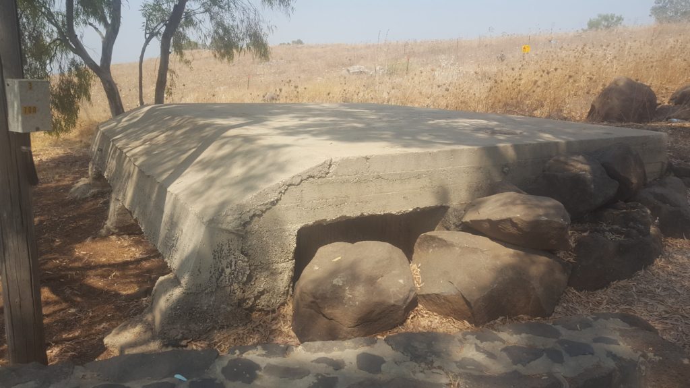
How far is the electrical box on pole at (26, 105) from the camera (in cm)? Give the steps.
Opposite edges: (27, 78), (27, 133)
Real size ≈ 30.0 cm
Apparent size = 133 - 78 = 55 px
Focal length ≈ 540 px
Distance from the camera = focal length × real size / apparent size = 540 × 30.0 / 55 = 294.5 cm
